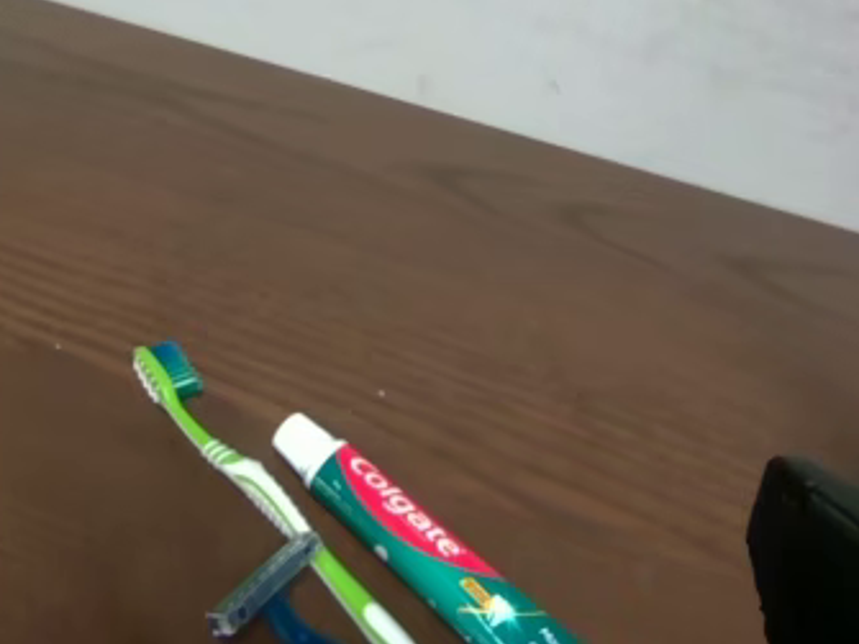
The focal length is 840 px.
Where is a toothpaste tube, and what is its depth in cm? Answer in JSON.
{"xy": [465, 593], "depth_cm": 26.4}
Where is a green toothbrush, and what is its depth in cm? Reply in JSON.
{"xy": [162, 365], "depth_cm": 33.0}
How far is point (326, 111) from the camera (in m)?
0.585
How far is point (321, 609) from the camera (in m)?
0.264
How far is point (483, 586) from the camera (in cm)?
26.5
